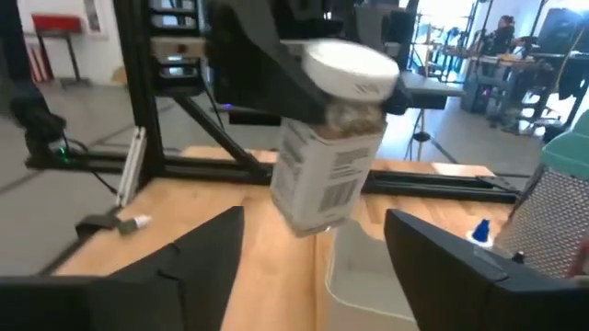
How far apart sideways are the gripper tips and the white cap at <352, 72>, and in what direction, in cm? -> For the white cap at <352, 72>: 1.4 cm to the right.
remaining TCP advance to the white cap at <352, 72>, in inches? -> The white cap at <352, 72> is 1.2 in ahead.
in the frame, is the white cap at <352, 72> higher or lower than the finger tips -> The white cap at <352, 72> is higher in the frame.
